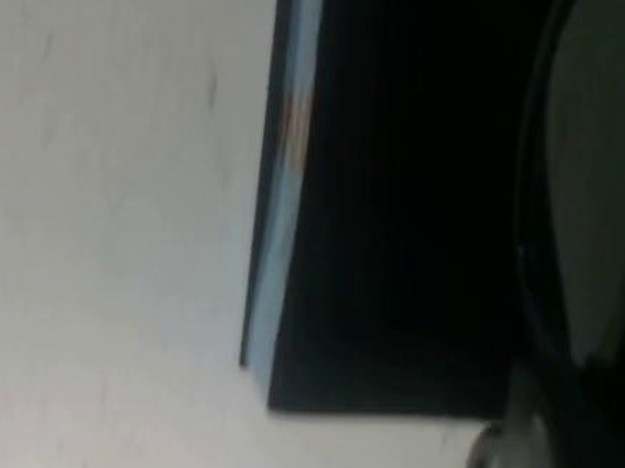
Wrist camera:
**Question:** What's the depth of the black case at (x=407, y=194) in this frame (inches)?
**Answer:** 8.4

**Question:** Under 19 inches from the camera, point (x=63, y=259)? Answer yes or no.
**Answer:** yes

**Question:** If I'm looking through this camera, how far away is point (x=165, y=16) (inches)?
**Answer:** 8.8

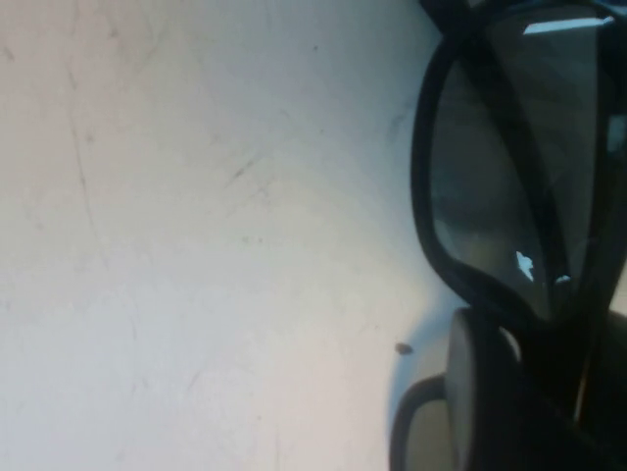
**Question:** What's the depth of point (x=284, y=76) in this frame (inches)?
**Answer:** 5.1

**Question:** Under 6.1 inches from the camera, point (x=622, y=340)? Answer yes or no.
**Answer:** yes

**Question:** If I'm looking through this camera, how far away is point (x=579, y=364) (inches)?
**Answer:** 4.5

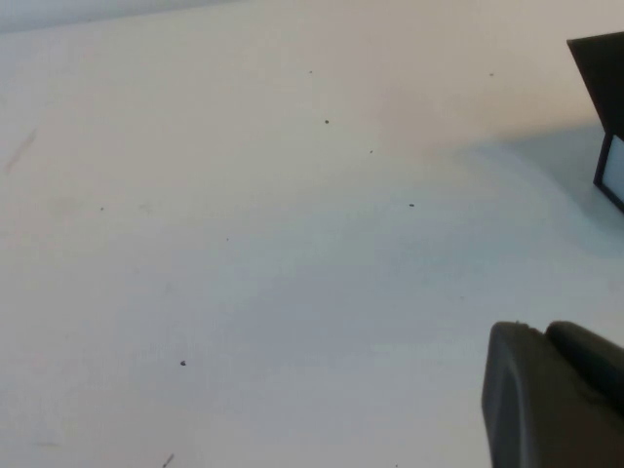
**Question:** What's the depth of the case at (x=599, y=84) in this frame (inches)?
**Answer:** 13.5

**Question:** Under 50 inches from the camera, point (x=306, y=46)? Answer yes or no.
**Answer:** yes

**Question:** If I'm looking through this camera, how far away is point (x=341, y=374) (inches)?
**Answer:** 10.9

